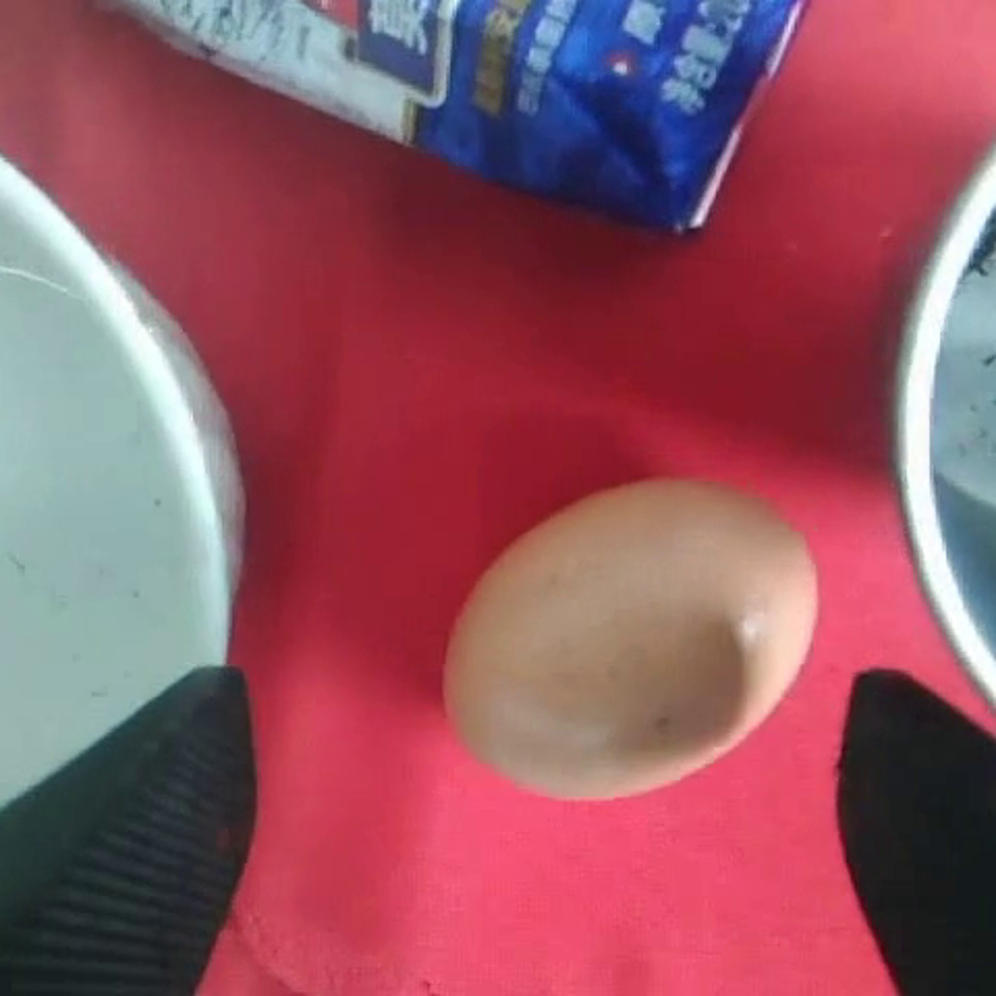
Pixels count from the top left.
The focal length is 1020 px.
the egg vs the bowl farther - the bowl
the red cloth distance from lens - 0.165 m
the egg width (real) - 0.058 m
